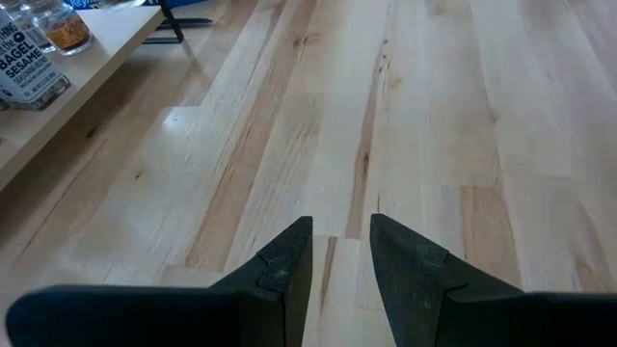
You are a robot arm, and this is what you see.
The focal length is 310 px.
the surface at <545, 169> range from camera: 209 millimetres
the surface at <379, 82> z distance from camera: 290 millimetres
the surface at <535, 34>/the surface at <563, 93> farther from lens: The surface at <535, 34>
